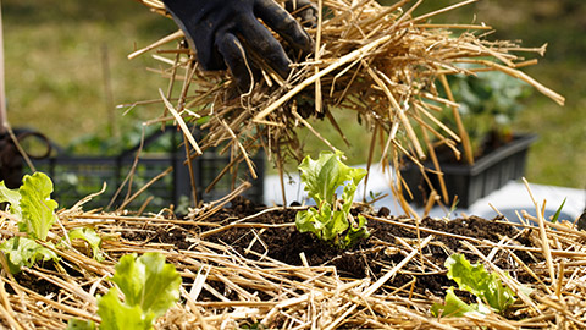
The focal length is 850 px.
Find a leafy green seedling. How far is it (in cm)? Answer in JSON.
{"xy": [475, 287], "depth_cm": 80.9}
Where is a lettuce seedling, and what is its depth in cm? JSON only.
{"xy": [329, 203], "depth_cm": 91.3}
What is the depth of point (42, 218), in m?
0.84
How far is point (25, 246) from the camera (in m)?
0.82
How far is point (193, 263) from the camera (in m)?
0.85
